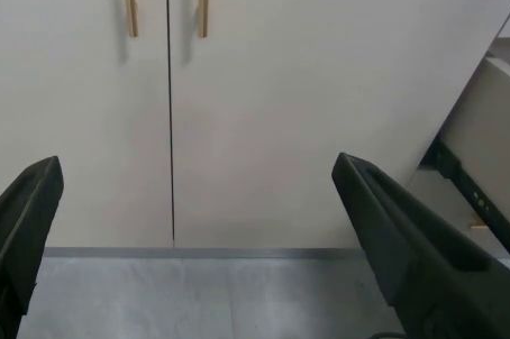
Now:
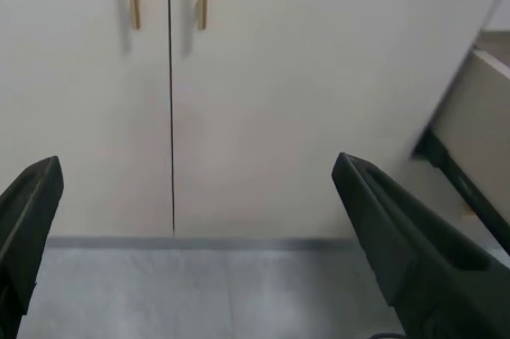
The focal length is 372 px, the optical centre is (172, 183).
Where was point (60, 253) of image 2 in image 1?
[57, 262]
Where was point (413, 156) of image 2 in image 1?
[422, 165]
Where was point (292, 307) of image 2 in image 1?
[295, 317]
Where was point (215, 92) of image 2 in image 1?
[216, 100]
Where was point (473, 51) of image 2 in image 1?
[487, 58]
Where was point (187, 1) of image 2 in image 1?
[187, 7]
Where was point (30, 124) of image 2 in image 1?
[25, 132]
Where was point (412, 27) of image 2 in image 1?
[424, 33]
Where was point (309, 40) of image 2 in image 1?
[315, 47]
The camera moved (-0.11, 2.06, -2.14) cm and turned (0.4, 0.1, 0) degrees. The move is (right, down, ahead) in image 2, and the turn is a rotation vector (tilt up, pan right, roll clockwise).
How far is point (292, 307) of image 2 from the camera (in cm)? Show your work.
Match in image 1: (295, 317)
Lens distortion: small
Without the rotation = (295, 317) rotated by (-0.4, -0.1, 0) degrees = (295, 320)
Disparity in y = 320 - 307 = 13 px
Pixels from centre = 320 - 183 = 137 px
Depth = (focal length * move down - pixels from centre * move ahead) / disparity = (372 * 2.06 - 137 * (-2.14)) / 13 = (766.32 - (-293.18)) / 13 = 1059.5 / 13 = 81.5 cm
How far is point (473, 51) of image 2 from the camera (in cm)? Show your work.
Match in image 1: (487, 58)
Lens distortion: small
Without the rotation = (487, 58) rotated by (-0.4, -0.1, 0) degrees = (485, 61)
Disparity in x = 485 - 473 = 12 px
Pixels from centre = 485 - 172 = 313 px
Depth = (focal length * move right - pixels from centre * move ahead) / disparity = (372 * (-0.11) - 313 * (-2.14)) / 12 = (-40.92 - (-669.82)) / 12 = 628.9 / 12 = 52.4 cm
